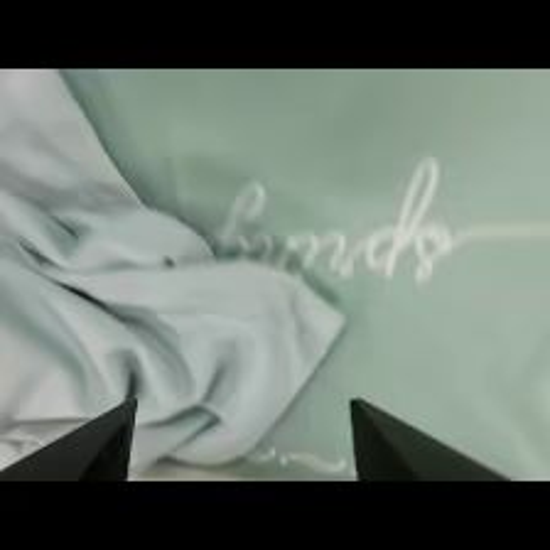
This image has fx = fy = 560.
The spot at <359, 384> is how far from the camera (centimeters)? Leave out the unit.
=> 24.7
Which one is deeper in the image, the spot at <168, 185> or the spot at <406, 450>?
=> spot at <168, 185>
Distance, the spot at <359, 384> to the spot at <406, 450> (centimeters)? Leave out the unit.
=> 9.7
